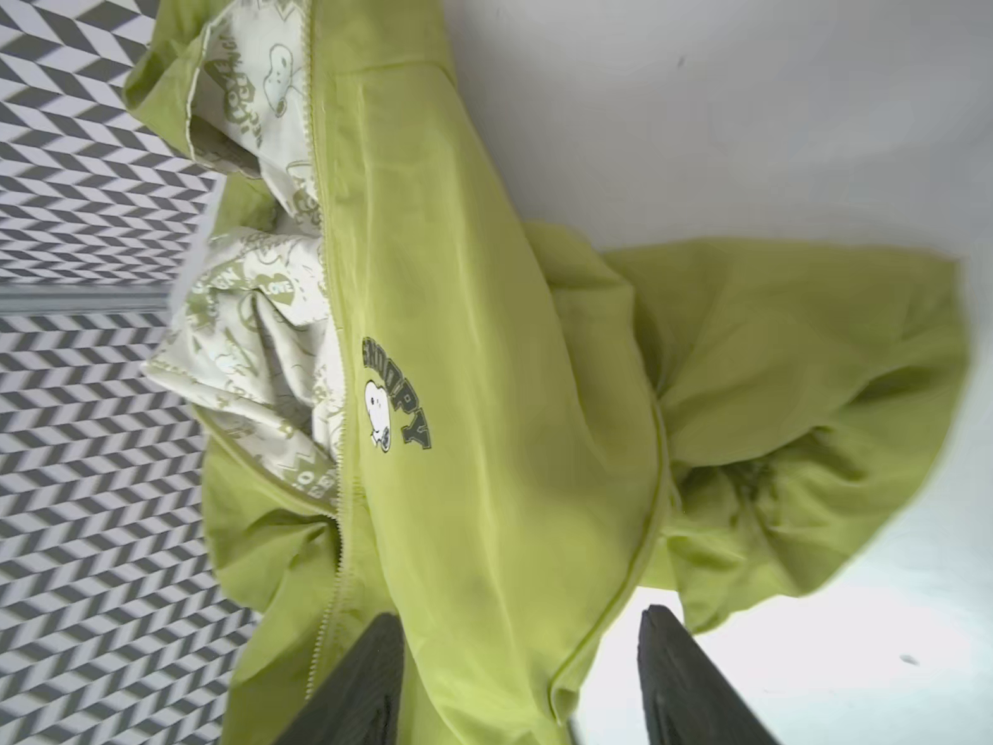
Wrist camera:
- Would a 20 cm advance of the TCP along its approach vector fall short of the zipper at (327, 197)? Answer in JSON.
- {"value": false}
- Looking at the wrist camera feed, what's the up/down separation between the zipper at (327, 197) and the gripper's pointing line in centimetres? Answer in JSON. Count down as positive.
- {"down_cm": -7.6}
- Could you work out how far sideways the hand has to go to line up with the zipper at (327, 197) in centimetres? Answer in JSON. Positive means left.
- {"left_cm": 6.8}
